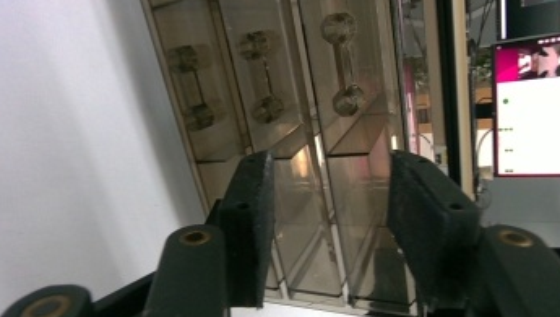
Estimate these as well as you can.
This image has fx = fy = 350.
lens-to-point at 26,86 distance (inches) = 4.6
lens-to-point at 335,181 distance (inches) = 5.6
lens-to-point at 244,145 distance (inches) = 6.2
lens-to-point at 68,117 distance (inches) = 5.0
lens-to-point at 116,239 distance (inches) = 5.6
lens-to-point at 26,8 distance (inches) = 4.6
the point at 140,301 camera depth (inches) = 2.7
